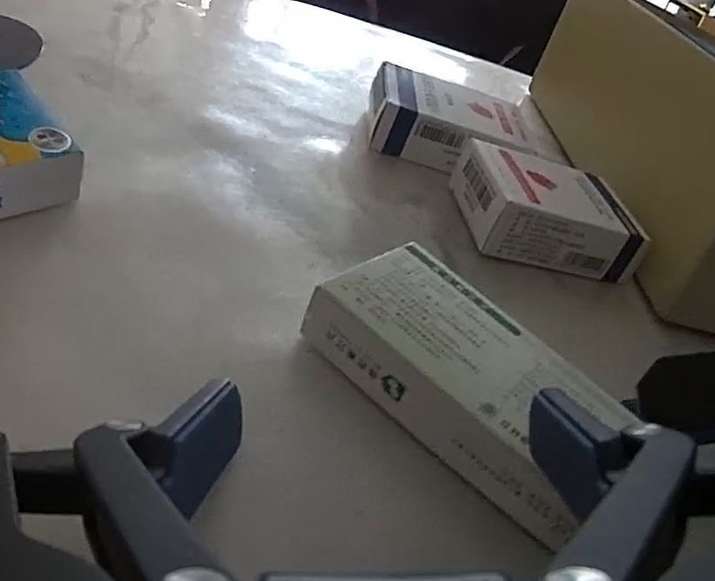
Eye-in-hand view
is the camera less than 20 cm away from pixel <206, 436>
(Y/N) Y.
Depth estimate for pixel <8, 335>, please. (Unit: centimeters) Approx. 16.2 cm.
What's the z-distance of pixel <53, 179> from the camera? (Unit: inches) Approx. 7.9 in.
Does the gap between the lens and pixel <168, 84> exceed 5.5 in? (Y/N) Y.
